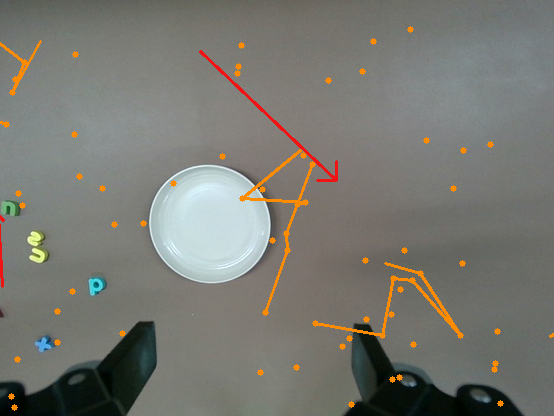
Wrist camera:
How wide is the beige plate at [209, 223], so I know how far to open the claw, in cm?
The width across the beige plate at [209, 223] works out to 20.0 cm.

